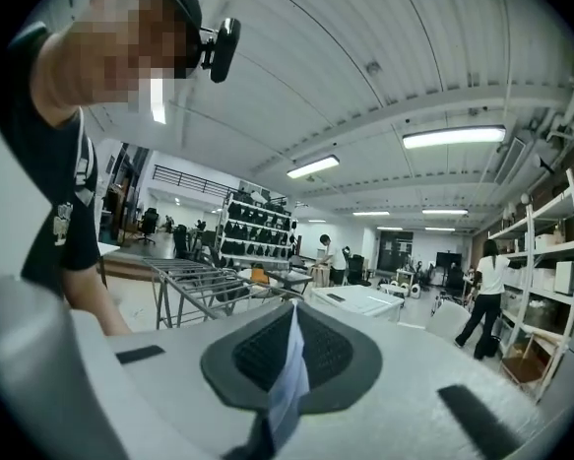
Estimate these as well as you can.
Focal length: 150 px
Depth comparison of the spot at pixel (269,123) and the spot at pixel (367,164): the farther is the spot at pixel (367,164).
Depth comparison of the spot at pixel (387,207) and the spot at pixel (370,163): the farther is the spot at pixel (387,207).
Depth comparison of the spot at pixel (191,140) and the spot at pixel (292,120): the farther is the spot at pixel (191,140).
